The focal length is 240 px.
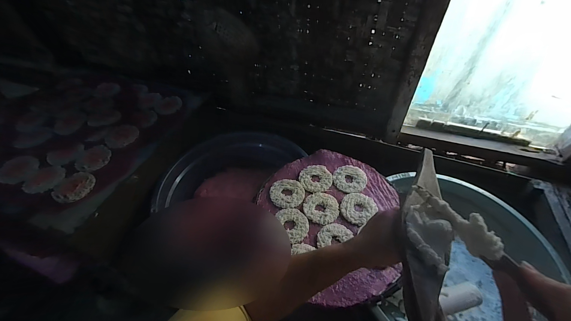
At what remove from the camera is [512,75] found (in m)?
1.748

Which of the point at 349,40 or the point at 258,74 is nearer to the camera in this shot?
the point at 349,40

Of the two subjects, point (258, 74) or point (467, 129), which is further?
point (258, 74)

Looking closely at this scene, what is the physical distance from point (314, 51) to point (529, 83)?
1.882 m

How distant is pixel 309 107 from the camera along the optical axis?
3.108 ft

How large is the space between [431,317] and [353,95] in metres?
0.718

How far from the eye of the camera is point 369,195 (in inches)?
22.98

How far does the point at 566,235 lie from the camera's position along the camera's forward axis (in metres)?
0.504

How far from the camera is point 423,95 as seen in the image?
2.100m

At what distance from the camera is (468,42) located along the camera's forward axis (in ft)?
5.916

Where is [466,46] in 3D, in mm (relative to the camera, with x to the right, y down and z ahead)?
(1353, -857, 1825)

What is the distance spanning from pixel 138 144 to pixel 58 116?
0.261 m

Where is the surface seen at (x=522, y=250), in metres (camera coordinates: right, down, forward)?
(0.531, 0.203, 0.547)

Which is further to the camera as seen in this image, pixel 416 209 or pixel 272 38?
pixel 272 38

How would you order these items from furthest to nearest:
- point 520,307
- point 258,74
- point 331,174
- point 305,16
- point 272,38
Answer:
point 258,74, point 272,38, point 305,16, point 331,174, point 520,307

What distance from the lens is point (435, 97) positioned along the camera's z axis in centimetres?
210.4

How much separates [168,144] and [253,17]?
47.0 cm

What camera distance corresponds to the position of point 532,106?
1.763 meters

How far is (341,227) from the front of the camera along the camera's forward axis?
1.726 ft

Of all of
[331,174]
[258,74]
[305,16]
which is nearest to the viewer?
[331,174]

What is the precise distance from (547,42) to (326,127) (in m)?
1.713

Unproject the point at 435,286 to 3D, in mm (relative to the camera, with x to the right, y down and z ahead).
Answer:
(156, 131, 254)

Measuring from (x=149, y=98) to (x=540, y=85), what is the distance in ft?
7.839
